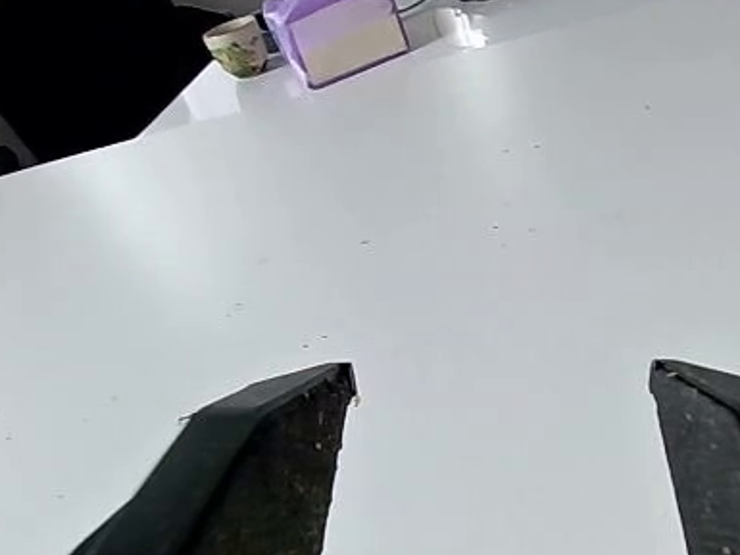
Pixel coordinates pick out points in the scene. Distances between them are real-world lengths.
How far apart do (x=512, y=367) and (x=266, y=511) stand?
0.163 metres

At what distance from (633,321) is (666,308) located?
1.4cm

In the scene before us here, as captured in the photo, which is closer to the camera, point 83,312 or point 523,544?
point 523,544

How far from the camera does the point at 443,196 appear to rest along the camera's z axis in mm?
355

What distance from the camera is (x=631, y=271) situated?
0.786 feet

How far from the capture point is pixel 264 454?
72 millimetres

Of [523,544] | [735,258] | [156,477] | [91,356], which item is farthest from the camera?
[91,356]

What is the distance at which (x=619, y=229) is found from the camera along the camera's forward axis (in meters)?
0.267

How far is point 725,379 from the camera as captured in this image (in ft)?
0.246

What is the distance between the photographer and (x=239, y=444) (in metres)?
0.070

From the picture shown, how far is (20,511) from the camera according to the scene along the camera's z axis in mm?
260

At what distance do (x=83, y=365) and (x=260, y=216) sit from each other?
143 mm

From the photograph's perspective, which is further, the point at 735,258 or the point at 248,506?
the point at 735,258

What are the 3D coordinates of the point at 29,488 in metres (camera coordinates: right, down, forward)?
(-0.141, 0.090, 0.270)

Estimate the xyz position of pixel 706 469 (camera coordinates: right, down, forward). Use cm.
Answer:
(4.5, 2.6, 7.1)

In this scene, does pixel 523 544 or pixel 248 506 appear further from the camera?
pixel 523 544

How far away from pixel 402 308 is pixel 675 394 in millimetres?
201

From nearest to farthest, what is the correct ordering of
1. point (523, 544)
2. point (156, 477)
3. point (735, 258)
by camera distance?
1. point (156, 477)
2. point (523, 544)
3. point (735, 258)

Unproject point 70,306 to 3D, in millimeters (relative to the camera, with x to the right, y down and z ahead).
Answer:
(-182, 20, 404)

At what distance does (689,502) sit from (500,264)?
8.11 inches

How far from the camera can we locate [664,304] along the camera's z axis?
21.6 cm

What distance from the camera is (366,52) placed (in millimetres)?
587
